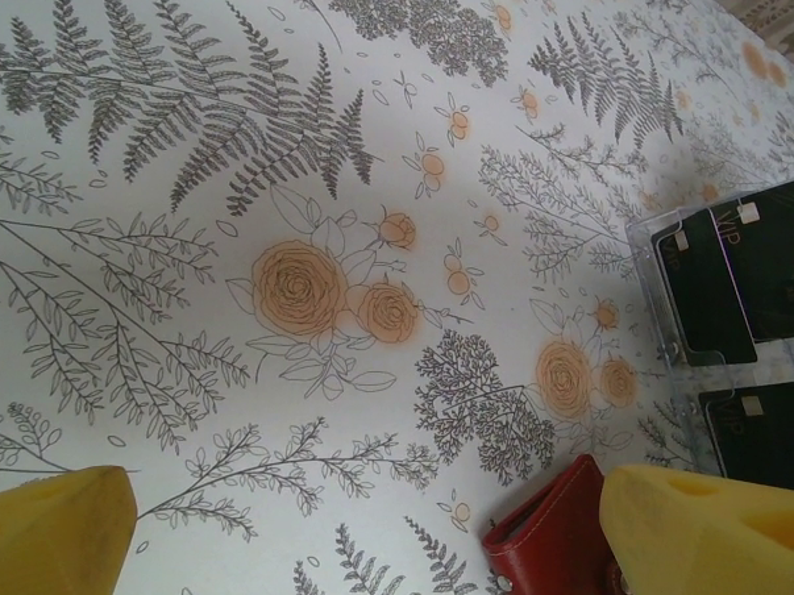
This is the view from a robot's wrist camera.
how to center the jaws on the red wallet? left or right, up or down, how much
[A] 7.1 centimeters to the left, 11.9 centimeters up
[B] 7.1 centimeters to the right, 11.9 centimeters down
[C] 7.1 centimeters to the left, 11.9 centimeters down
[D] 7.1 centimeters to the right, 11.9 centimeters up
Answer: B
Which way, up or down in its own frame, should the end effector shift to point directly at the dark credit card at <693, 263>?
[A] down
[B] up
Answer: A
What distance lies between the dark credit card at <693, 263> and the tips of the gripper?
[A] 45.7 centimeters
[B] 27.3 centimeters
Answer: B
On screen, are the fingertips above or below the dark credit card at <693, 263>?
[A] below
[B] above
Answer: A
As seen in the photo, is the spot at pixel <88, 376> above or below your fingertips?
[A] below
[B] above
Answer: B
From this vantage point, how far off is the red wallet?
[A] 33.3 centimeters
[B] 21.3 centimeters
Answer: B
